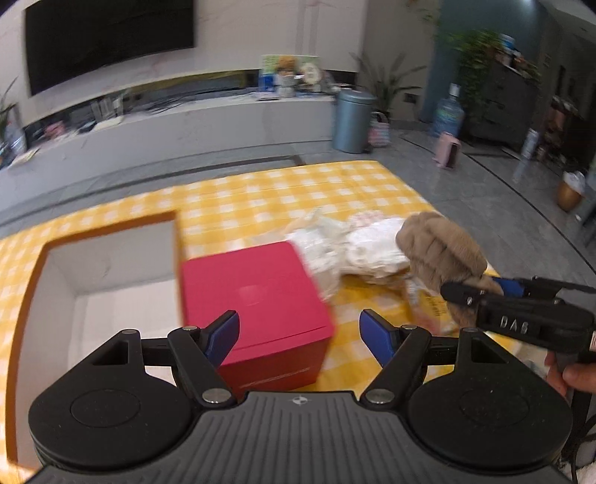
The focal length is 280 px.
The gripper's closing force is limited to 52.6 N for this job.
- Tell me: the surface at x=205, y=292 or the surface at x=211, y=132, which is nearer the camera?
= surface at x=205, y=292
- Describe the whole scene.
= A table with a yellow and white checked cloth holds an open box with a white inside, a red box and some crumpled white items. A black gripper fills the bottom of the view, and another, held by a hand at the right, grips a fluffy brown item. Behind the table are a grey tiled floor, a bin, plants and a dark screen on a pale wall.
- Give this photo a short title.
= Grippers at a checked table
- How far does the camera sit from the surface at x=96, y=242 (metres)? Number only.
= 0.296
- The surface at x=461, y=153 or the point @ x=291, y=194, which one's closer?
= point @ x=291, y=194
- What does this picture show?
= It shows a black gripper in front of a table with a yellow checked cloth, a red box, an open white box and some soft items, while a second gripper holds something brown and fluffy.
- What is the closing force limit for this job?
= 52.6 N
- At what distance from the camera does the red cube-shaped lidded box @ x=257, y=309 appear (metres)? Number only.
= 0.223
